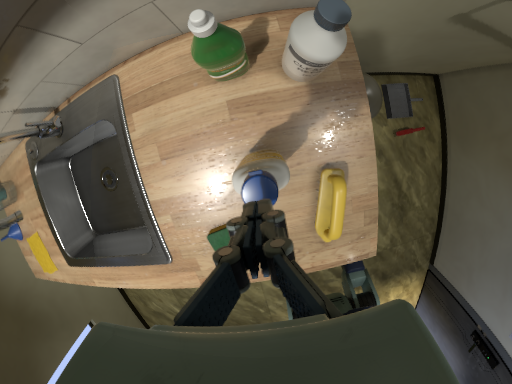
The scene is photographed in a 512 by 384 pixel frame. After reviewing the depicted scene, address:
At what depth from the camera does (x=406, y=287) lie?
1646mm

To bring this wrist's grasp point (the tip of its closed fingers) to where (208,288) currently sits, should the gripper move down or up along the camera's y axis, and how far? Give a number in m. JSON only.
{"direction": "down", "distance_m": 0.018}

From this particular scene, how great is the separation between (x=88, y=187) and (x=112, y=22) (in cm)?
65.9

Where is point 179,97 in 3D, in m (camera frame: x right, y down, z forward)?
(-0.159, -0.196, 0.388)

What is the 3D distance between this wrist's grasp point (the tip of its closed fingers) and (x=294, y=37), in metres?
0.230

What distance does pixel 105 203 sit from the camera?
658 mm

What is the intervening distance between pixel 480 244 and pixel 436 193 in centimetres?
60.5

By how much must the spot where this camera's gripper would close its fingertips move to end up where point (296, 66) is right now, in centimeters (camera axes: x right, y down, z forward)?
(6.1, -22.0, 11.7)

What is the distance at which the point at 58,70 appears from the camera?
24.0cm

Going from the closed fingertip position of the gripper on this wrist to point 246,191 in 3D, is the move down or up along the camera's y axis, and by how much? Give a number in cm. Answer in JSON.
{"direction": "up", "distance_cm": 2.5}

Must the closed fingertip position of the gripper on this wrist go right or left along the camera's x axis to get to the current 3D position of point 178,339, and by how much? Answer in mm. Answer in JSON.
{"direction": "left", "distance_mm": 21}

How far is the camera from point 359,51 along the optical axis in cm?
64.8

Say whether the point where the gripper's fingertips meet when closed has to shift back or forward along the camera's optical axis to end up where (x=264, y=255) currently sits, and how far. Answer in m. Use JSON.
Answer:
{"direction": "back", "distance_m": 0.054}

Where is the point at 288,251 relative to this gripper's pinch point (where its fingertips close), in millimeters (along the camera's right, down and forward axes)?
(14, 5, -68)

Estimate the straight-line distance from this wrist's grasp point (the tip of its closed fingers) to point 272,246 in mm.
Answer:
64

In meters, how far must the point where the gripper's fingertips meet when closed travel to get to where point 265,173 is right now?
0.070

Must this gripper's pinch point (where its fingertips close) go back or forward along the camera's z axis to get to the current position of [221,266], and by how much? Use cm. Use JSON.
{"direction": "back", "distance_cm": 7.0}

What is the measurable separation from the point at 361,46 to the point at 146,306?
2.686 metres

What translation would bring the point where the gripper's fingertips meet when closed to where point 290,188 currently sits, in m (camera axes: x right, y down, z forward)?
(0.070, -0.031, 0.269)

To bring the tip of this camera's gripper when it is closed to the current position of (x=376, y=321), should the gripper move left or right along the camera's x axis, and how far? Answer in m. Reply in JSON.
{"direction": "right", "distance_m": 0.023}
